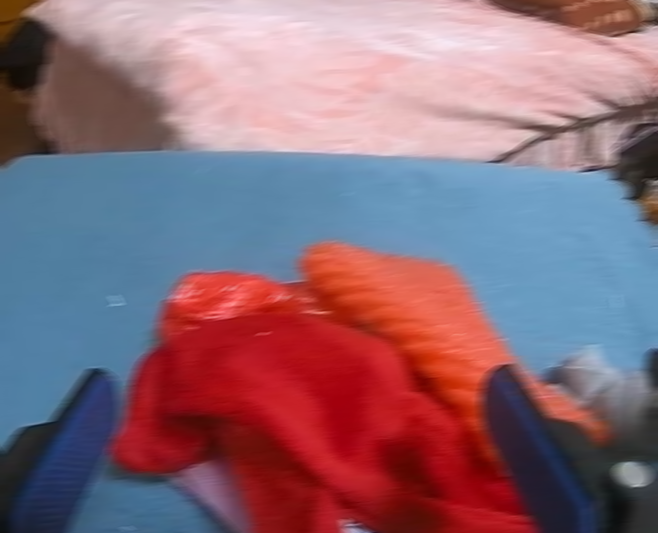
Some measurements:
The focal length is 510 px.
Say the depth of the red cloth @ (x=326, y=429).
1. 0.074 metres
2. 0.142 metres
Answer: 2
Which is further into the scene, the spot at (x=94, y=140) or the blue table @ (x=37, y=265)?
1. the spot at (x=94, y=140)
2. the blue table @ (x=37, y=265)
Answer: 1
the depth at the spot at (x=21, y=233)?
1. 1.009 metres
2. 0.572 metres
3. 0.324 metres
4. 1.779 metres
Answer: 3
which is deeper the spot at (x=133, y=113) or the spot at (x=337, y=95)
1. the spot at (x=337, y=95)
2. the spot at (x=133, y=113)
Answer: 2
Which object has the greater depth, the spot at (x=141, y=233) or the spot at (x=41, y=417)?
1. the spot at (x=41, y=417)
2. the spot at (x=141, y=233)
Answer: 2
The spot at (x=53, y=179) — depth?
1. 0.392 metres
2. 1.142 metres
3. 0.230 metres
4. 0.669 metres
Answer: 1
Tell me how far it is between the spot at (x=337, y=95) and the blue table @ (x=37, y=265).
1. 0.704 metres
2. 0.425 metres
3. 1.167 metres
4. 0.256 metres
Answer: 2
